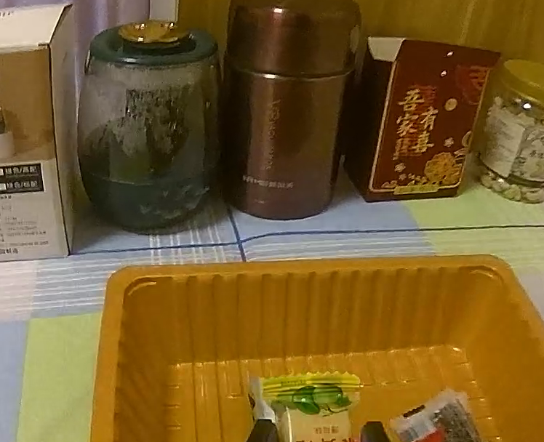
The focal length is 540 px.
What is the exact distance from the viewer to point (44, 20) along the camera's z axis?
36.4 centimetres

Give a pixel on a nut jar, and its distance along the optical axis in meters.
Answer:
[526,133], 0.524 meters

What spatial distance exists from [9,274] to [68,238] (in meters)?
0.06

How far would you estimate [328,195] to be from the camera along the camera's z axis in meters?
0.51

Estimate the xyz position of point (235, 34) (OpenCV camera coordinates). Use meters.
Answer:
(-0.032, -0.154, 0.430)

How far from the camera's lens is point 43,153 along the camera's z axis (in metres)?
0.38

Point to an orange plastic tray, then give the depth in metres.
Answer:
[308,272], 0.345 metres

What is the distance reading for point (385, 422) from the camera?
32.5 cm

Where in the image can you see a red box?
(427, 123)

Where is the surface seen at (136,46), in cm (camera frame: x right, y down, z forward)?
(-10.6, -13.7, 40.0)

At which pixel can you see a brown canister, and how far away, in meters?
[288, 110], 0.447 meters

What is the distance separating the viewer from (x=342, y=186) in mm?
552

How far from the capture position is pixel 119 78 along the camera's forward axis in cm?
39.2

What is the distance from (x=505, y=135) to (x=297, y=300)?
335 millimetres

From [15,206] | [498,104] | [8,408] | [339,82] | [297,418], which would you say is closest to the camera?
[297,418]

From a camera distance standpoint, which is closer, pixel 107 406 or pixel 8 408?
pixel 107 406

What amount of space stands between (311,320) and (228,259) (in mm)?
120

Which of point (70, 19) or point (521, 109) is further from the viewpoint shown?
point (521, 109)

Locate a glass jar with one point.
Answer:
(145,133)

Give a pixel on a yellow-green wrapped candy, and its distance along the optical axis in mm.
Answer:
(314, 400), 157 mm

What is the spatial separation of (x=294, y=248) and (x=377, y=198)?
0.11m

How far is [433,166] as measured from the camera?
0.52 m

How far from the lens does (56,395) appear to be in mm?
321
